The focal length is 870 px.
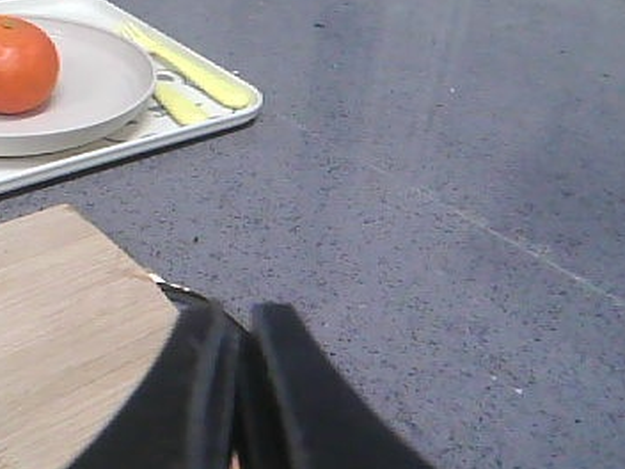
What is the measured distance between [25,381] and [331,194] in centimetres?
24.4

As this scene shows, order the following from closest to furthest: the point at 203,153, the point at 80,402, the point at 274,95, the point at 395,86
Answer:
the point at 80,402 → the point at 203,153 → the point at 274,95 → the point at 395,86

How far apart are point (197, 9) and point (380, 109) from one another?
9.36 inches

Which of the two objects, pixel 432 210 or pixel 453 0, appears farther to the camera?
pixel 453 0

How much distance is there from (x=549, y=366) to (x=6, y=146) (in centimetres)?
32.0

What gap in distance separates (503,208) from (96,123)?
258mm

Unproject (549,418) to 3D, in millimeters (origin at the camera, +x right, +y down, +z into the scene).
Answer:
(105, 81, 410)

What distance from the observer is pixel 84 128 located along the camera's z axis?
51.1 centimetres

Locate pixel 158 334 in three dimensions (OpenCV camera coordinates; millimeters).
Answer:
(-69, 45, 389)

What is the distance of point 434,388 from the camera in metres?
0.413

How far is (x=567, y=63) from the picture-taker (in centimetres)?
79.7

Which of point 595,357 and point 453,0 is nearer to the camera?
point 595,357

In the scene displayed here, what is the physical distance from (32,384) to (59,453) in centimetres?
3.9

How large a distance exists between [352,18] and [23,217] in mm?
467

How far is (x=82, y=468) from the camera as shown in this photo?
7.8 centimetres

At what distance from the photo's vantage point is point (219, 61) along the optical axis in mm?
698

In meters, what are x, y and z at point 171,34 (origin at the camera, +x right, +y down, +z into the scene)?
(-0.122, -0.173, 0.736)

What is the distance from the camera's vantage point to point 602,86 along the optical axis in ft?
2.499

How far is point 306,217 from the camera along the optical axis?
0.519m

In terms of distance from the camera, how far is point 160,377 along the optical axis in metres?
0.098

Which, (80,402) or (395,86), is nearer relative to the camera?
(80,402)

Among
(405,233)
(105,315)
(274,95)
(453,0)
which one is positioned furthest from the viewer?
(453,0)

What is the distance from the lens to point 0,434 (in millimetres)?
331
